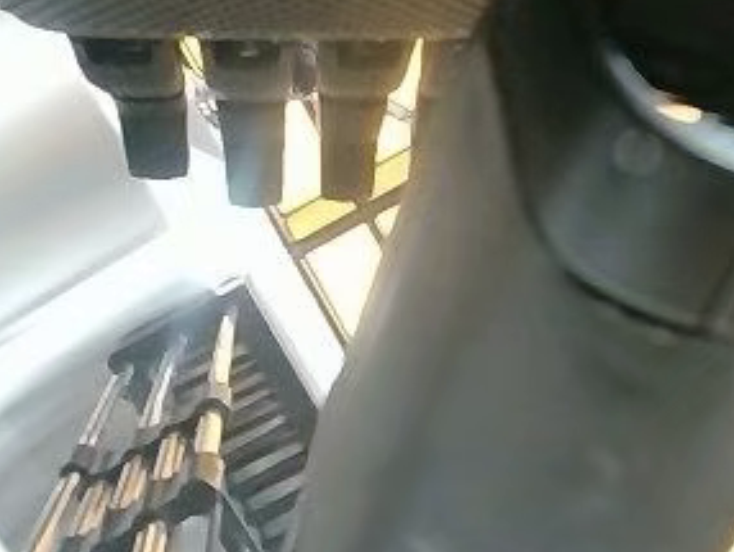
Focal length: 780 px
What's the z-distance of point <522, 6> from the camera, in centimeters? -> 5.5
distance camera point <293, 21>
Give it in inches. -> 3.2
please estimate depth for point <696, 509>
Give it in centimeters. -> 6.2
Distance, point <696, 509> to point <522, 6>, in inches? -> 1.6
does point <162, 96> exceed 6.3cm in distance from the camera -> yes
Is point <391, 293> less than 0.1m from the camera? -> yes
